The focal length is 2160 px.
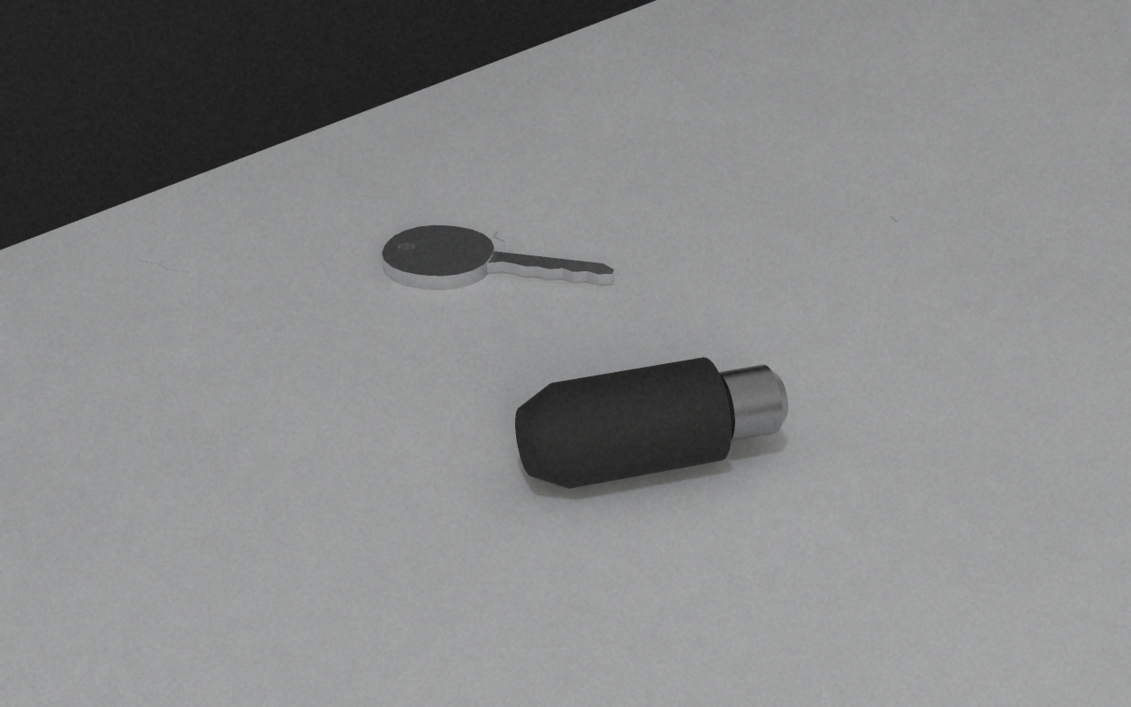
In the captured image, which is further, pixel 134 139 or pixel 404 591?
pixel 134 139

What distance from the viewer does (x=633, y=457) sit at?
1.330 feet

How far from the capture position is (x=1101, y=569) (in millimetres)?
390

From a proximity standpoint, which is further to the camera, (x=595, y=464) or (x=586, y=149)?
(x=586, y=149)

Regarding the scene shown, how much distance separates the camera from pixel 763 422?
1.364 feet

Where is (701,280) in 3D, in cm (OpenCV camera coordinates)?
(3.1, -1.6, 48.7)

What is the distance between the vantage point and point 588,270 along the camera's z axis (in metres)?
0.484

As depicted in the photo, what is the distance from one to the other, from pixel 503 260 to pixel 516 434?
0.083 m

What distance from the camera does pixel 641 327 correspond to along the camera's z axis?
46.8 centimetres

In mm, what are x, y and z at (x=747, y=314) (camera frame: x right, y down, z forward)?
(40, -9, 473)

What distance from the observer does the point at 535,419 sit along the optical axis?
403 millimetres

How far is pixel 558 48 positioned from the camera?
1.993ft

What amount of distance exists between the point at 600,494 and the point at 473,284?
8.9 cm

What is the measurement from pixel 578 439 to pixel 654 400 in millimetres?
17

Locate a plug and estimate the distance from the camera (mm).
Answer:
(645, 421), 404 mm

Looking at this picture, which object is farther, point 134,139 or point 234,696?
point 134,139

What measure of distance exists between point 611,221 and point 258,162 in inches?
3.72

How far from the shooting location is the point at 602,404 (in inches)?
15.89
